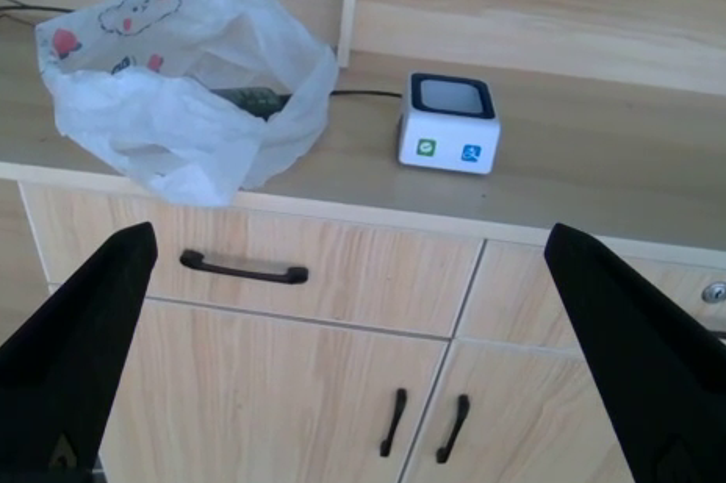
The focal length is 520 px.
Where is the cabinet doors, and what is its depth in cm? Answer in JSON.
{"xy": [420, 422], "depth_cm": 63.0}
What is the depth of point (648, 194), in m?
0.527
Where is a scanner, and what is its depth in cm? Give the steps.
Location: (452, 121)
Endpoints: (401, 117), (499, 130)
Size in the image = sqrt((499 - 401)**2 + (130 - 117)**2) = 99 px
True size ~ 9.3 cm
Distance from the camera = focal length * true size / size in the image = 520 * 9.3 / 99 = 48.8 cm
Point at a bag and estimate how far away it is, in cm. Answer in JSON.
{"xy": [185, 85], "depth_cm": 41.6}
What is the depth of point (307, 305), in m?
0.533
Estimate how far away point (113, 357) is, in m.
0.107
